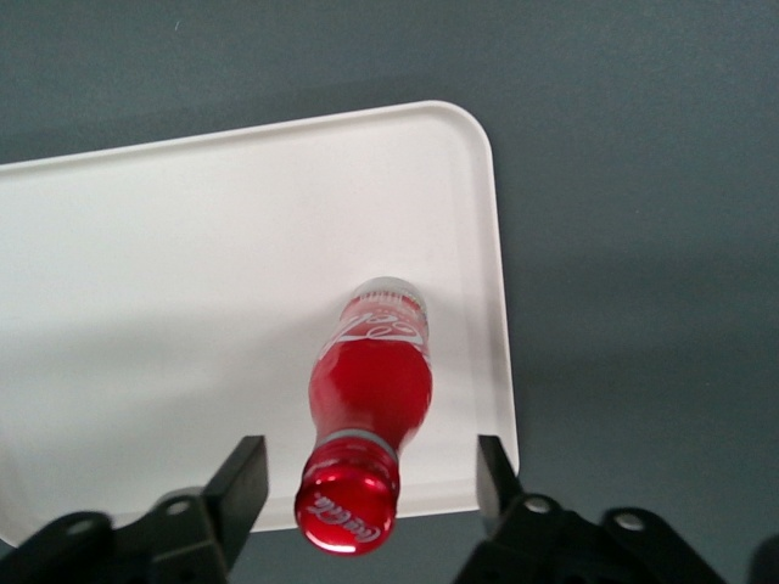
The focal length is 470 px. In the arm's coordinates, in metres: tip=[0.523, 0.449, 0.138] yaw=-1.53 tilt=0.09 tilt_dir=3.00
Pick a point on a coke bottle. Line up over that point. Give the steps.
Coke bottle: pixel (368, 378)
Where the gripper would land: (365, 453)
Gap right in the image ≈ 0.000 m
Gap up in the image ≈ 0.020 m
Image right, in the arm's axes = (cos(yaw), sin(yaw)) = (cos(-1.53), sin(-1.53)) = (0.041, -0.999)
Image up, in the arm's axes = (-sin(yaw), cos(yaw)) = (0.999, 0.041)
Move = gap right * image right + gap up * image up = 0.000 * (0.041, -0.999) + 0.020 * (0.999, 0.041) = (0.020, 0.001) m
Goal = tip + move = (0.523, 0.449) + (0.020, 0.001) = (0.543, 0.450) m
Length of the move = sqrt(0.020^2 + 0.001^2) = 0.02002 m
Lined up to begin with (within 0.02 m)? 0.02002 >= 0.02, so no
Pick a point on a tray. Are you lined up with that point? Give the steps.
Tray: pixel (184, 280)
Where the gripper would land: (365, 453)
Gap right in the image ≈ -0.127 m
Gap up in the image ≈ 0.033 m
Image right, in the arm's axes = (cos(yaw), sin(yaw)) = (cos(-1.53), sin(-1.53)) = (0.041, -0.999)
Image up, in the arm's axes = (-sin(yaw), cos(yaw)) = (0.999, 0.041)
Move = gap right * image right + gap up * image up = -0.127 * (0.041, -0.999) + 0.033 * (0.999, 0.041) = (0.028, 0.128) m
Goal = tip + move = (0.523, 0.449) + (0.028, 0.128) = (0.551, 0.577) m
Length of the move = sqrt(0.028^2 + 0.128^2) = 0.131 m
Lined up (within 0.02 m)? 0.131 >= 0.02, so no
